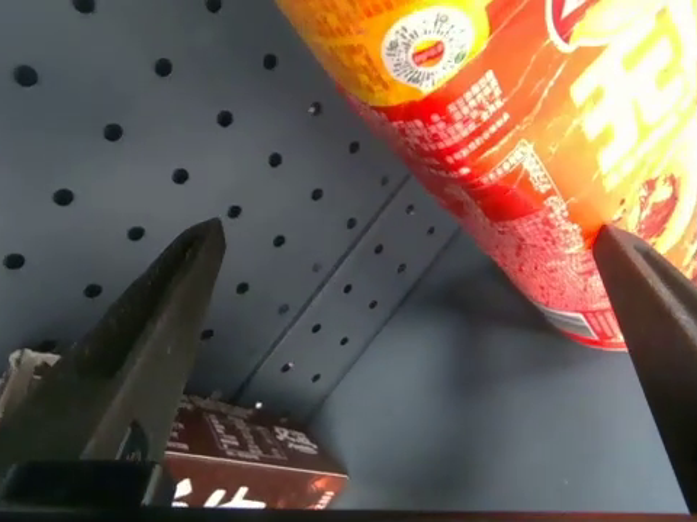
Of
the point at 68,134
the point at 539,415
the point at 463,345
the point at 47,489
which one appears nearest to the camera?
the point at 47,489

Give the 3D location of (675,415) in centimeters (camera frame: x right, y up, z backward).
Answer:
(6.1, -2.9, -8.7)

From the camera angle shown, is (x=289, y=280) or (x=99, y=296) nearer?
(x=99, y=296)

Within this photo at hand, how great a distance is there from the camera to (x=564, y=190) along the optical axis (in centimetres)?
10.3

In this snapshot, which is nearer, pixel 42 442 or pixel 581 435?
pixel 42 442

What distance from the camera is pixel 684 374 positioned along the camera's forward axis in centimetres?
8.5

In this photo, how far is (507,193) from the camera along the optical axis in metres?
0.104

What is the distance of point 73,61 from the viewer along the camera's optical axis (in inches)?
5.21

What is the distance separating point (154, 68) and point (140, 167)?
3.0 centimetres

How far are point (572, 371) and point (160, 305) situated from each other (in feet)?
0.567

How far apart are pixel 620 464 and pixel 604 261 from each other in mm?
106

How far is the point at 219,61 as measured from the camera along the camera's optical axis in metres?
0.152

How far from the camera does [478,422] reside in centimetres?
21.2

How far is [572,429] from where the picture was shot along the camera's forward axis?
190 mm

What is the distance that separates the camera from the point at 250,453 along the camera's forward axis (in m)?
0.187

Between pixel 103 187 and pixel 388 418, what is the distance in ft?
0.529

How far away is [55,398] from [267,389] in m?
0.161

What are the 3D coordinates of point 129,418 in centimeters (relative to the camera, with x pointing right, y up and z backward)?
(-3.5, -2.6, -7.9)

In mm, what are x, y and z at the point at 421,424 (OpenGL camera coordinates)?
(35, -77, -225)

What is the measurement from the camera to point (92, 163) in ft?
0.478

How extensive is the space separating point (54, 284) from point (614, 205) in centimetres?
16.3

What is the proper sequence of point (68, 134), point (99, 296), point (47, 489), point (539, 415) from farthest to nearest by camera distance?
point (539, 415) > point (99, 296) > point (68, 134) > point (47, 489)

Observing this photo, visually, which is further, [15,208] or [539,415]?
[539,415]
